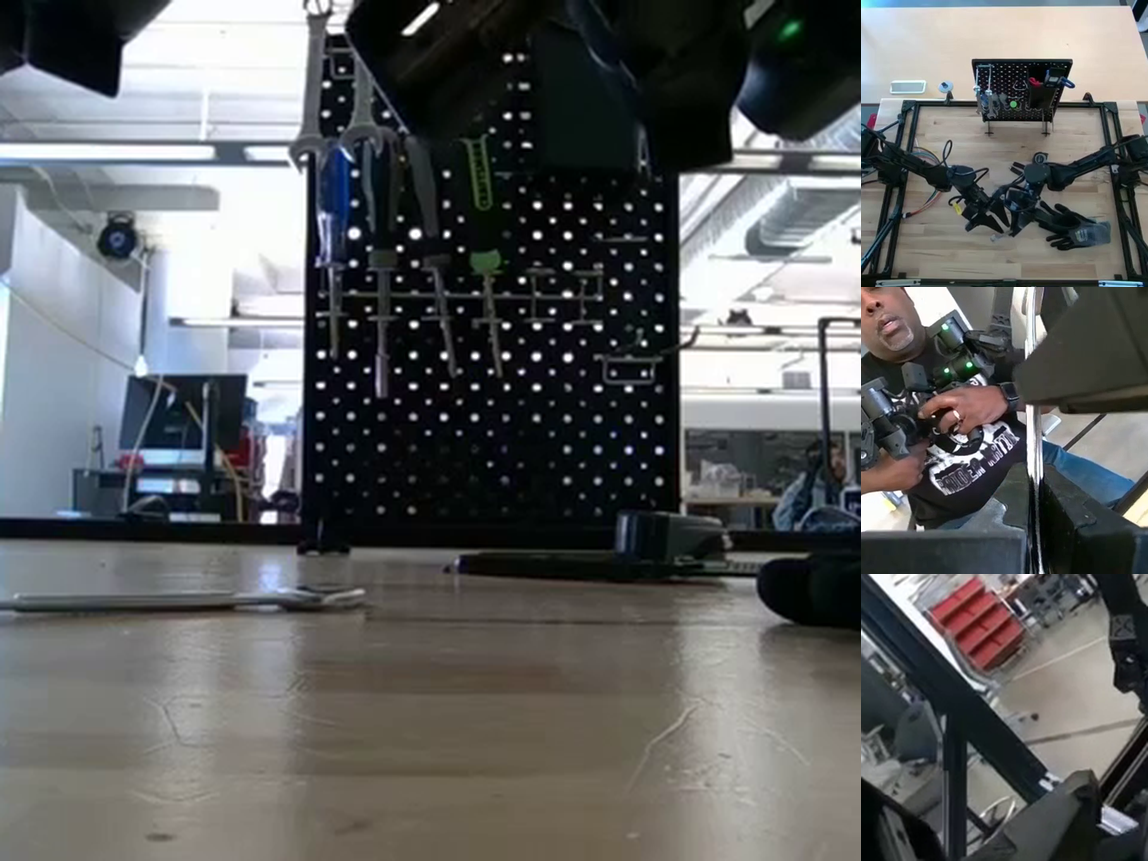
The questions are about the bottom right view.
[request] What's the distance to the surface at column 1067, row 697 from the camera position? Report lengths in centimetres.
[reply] approx. 430.6 centimetres
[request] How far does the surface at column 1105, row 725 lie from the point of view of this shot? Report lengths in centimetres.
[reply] approx. 324.3 centimetres
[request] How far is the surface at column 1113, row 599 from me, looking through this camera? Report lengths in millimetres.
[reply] approx. 666 millimetres
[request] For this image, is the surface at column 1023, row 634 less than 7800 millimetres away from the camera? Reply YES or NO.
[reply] YES
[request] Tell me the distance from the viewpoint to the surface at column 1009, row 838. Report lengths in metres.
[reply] approx. 0.075 metres
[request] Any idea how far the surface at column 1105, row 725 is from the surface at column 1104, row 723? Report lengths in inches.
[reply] approx. 1.6 inches
